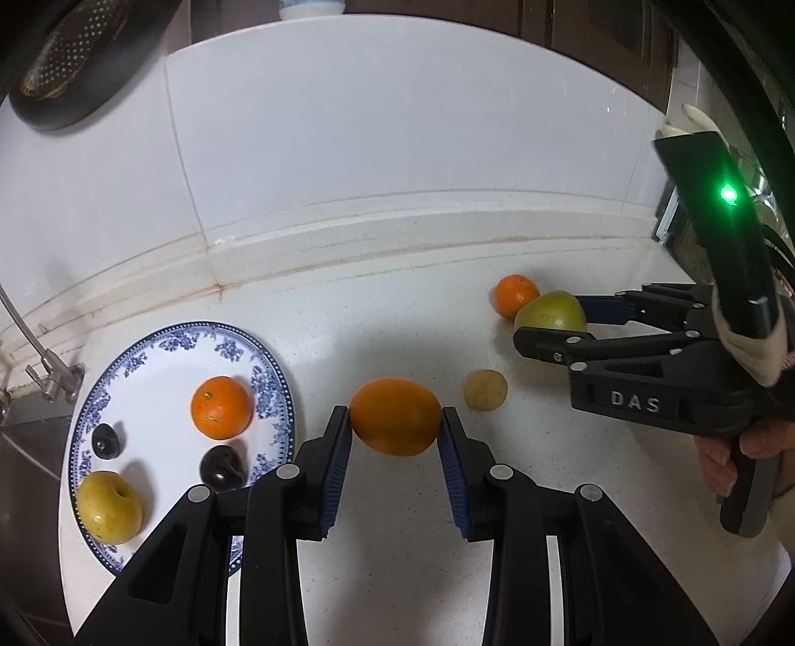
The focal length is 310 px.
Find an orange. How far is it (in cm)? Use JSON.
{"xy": [396, 416], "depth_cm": 10.2}
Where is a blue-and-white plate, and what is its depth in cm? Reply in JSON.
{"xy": [142, 395], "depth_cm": 18.4}
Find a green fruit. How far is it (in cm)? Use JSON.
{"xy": [556, 310], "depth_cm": 16.8}
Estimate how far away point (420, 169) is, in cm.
26.5
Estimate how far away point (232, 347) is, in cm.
21.2
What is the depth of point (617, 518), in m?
0.049
